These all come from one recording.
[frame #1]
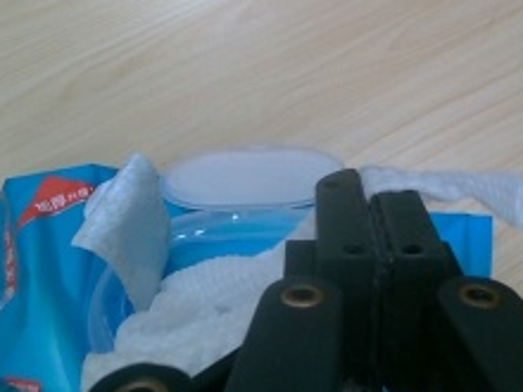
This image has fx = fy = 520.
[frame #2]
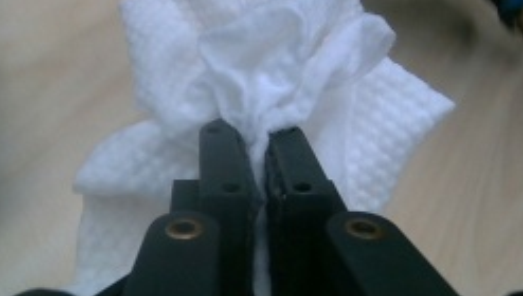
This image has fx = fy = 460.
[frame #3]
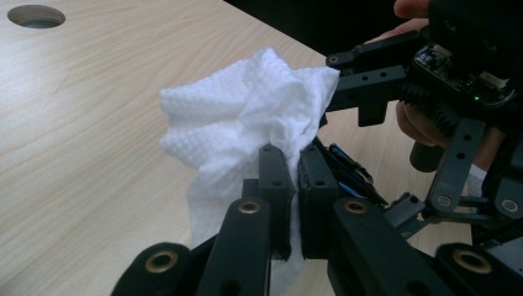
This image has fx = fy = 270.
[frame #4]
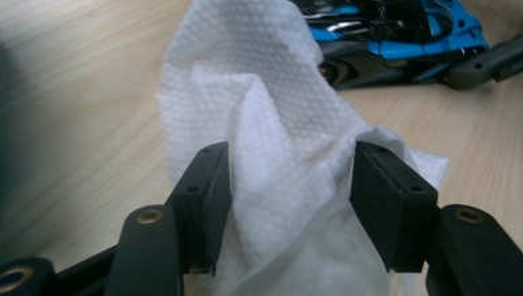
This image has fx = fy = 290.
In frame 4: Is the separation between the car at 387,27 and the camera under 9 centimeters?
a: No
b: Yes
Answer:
a
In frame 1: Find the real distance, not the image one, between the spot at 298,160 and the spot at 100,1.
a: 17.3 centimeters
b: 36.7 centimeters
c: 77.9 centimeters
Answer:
a
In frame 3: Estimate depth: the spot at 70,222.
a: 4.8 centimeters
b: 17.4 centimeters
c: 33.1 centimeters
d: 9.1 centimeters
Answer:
b
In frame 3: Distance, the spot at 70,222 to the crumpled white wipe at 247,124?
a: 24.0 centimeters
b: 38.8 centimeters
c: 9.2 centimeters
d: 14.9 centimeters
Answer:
d
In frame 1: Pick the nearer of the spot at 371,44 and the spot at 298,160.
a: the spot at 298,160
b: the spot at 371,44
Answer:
a
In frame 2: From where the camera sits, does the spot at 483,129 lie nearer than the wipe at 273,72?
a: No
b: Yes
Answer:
a
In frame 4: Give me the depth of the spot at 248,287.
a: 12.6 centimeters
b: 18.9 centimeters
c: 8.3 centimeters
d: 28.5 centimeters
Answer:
c
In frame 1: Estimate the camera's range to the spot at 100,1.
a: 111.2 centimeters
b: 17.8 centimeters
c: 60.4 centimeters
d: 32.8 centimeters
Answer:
d
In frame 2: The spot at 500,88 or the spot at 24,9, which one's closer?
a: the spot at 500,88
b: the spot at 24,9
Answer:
b
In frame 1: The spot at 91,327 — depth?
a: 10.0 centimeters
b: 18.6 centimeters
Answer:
b
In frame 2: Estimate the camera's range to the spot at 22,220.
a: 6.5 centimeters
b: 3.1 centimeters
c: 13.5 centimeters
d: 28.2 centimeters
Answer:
c
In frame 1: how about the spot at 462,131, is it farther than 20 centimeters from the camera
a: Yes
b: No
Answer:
a
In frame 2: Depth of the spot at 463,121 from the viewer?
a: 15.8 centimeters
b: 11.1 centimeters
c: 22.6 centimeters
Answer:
c
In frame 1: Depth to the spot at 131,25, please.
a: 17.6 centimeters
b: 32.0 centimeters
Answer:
b
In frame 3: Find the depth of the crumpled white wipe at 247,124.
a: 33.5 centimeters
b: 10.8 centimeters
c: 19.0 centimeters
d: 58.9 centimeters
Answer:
b
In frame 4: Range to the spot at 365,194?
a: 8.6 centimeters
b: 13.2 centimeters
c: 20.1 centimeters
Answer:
a
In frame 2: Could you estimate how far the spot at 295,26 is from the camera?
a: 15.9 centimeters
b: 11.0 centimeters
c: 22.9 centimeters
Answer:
b
